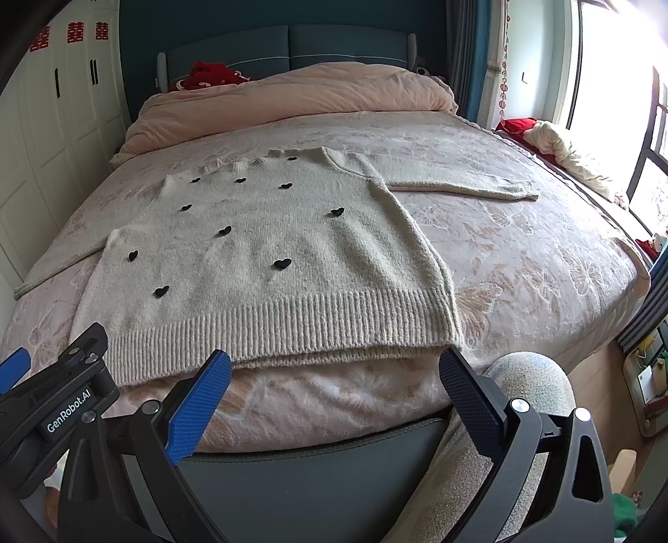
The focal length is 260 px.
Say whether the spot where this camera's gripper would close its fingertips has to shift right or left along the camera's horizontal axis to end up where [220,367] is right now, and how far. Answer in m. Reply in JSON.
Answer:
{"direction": "left", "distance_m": 0.051}

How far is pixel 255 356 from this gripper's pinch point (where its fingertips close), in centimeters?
11.2

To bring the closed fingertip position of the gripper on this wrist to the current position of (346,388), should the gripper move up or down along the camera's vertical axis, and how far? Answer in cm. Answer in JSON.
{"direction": "down", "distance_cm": 5.8}

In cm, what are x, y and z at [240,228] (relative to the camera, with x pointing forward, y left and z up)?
(34.3, 13.5, 7.3)

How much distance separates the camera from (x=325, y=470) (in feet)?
0.586

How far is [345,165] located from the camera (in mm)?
499

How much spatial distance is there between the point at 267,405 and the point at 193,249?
23.3cm

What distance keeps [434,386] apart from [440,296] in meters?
0.090

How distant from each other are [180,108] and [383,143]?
87.0 centimetres

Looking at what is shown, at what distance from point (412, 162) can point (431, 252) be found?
1.164 feet

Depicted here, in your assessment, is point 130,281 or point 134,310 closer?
point 134,310

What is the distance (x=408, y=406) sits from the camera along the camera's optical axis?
0.694 ft

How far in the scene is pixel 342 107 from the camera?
0.989 meters

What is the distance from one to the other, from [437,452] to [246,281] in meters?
0.257

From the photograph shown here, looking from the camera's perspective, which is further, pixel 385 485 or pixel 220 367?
pixel 385 485

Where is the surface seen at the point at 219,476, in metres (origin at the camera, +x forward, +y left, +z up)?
(0.164, 0.105, -0.176)

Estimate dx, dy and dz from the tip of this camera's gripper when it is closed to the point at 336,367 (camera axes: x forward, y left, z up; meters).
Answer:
(0.091, 0.001, -0.041)

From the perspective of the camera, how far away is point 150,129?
28.96 inches

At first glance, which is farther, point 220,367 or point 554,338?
point 554,338

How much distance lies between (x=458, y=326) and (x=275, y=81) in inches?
53.85

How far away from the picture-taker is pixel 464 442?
0.157 m

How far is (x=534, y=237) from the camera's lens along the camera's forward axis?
358 millimetres

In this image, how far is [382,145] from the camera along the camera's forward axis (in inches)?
25.57

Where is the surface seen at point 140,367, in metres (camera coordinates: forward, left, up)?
(0.192, 0.195, -0.087)

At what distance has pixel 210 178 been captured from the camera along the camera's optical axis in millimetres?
477

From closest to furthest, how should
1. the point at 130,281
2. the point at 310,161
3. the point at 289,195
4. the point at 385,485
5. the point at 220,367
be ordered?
the point at 220,367 < the point at 385,485 < the point at 130,281 < the point at 289,195 < the point at 310,161

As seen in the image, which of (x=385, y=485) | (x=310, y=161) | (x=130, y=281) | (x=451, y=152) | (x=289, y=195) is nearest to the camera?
(x=385, y=485)
